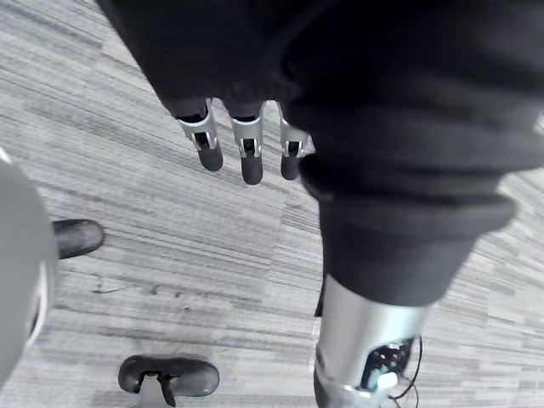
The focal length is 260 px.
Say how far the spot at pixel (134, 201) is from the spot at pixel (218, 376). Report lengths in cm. About 41.0 cm.
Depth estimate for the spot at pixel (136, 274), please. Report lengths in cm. The spot at pixel (136, 274) sits about 51.8 cm away.
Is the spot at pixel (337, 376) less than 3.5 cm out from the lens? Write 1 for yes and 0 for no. 0
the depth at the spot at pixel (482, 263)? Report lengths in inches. Close to 39.7 in.
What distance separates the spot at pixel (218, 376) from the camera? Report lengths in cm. Around 55.9 cm.
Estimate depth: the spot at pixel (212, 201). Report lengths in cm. I'd estimate 57.8 cm.
